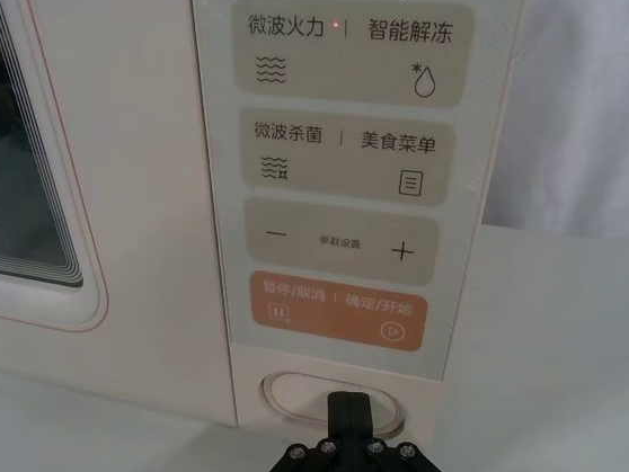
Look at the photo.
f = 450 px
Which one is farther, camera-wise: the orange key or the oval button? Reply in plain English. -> The oval button, it's more distant.
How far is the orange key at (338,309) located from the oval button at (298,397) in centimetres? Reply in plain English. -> Just about 4.9 cm.
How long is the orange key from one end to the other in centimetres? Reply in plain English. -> I make the orange key about 5.9 cm.
